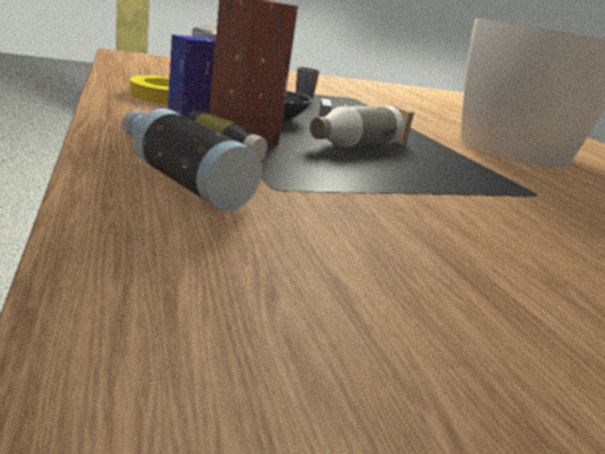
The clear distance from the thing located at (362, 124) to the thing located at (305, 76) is 236 mm.
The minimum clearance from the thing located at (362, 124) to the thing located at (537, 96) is 161 mm.
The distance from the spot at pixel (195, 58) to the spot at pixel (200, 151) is 267 mm.
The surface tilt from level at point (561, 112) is 81 deg.
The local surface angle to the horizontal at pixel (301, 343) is 0 deg.
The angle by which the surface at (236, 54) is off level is 90 deg.
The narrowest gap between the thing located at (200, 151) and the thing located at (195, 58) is 104 mm.
